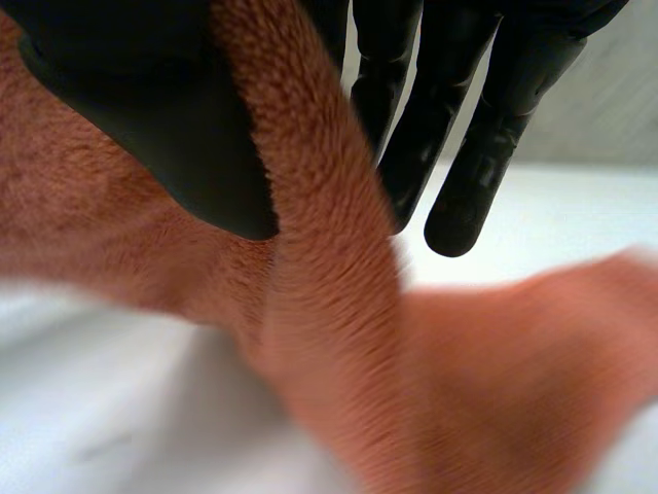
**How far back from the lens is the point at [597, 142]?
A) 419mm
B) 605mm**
B

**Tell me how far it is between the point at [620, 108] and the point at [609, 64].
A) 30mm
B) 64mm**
B

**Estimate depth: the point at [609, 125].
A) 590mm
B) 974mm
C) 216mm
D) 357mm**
A

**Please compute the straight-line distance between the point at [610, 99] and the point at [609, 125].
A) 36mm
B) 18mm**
A

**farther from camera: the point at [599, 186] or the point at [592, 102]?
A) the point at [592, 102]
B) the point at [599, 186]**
A

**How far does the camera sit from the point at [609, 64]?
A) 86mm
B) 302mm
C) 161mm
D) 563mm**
D

